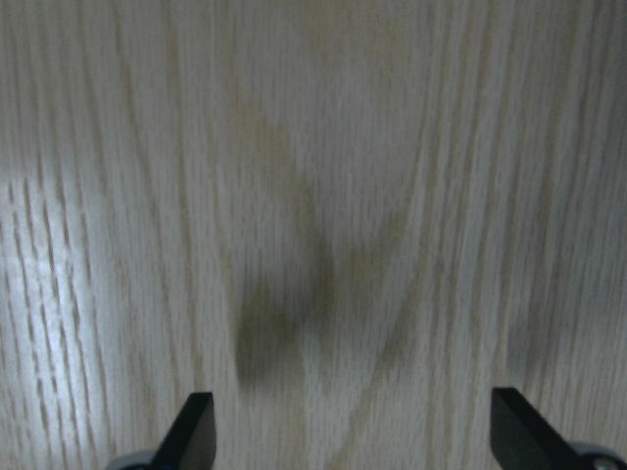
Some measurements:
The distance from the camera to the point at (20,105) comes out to 16.0 centimetres.
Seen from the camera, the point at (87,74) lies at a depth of 15.9 centimetres.
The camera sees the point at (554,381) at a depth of 19.0 centimetres.
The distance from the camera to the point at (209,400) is 14.0 centimetres.
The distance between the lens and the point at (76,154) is 16.4 centimetres.
